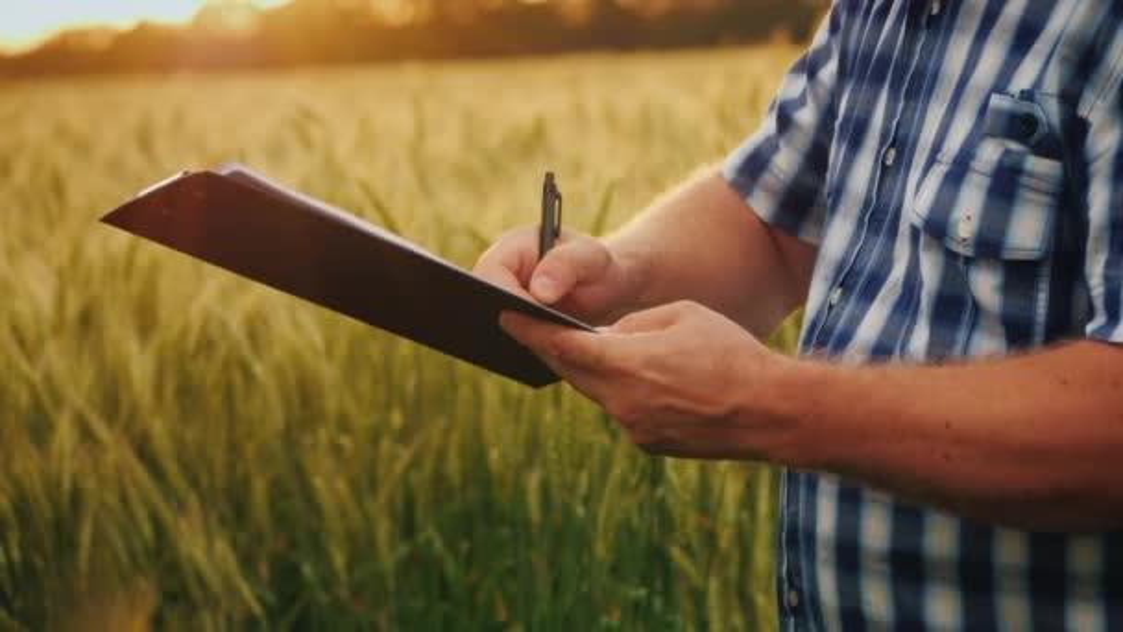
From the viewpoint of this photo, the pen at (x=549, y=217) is 131.5 cm away.
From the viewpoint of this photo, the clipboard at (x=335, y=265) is 115.4 cm away.
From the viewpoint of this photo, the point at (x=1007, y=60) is 115.9 cm away.
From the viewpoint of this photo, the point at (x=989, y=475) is 109.1 cm away.
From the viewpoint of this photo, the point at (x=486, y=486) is 177.5 cm away.
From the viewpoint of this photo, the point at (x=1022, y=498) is 109.2 cm away.
